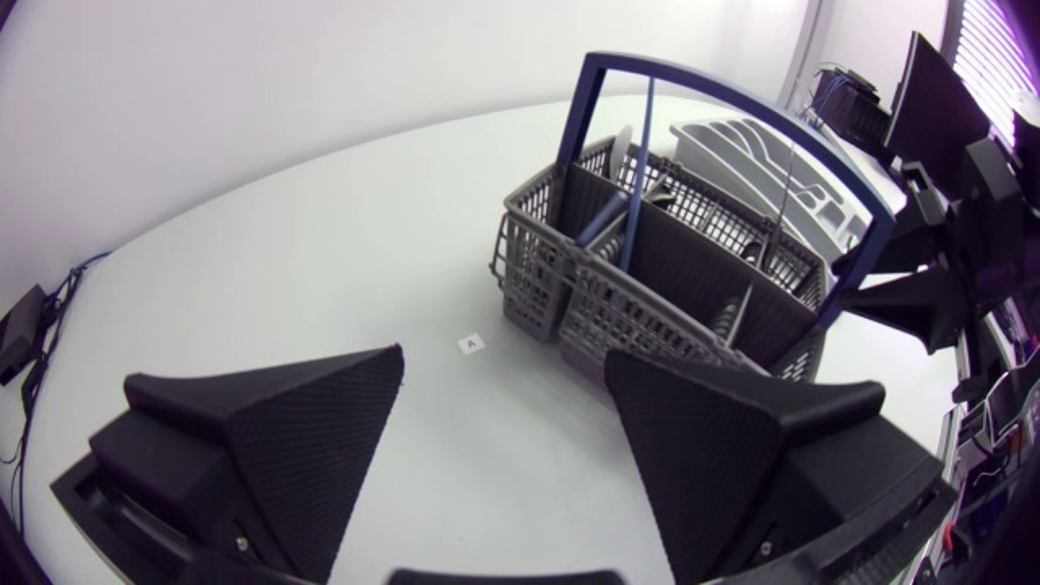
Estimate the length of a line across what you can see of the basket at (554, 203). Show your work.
Actual span ≈ 15.6 cm
Edge pixels: (505, 312), (597, 142)
Span in pixels = √((597 − 505)² + (312 − 142)²) = 193 px
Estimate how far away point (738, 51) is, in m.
0.791
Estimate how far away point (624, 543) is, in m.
0.186
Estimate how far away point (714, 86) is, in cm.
15.1
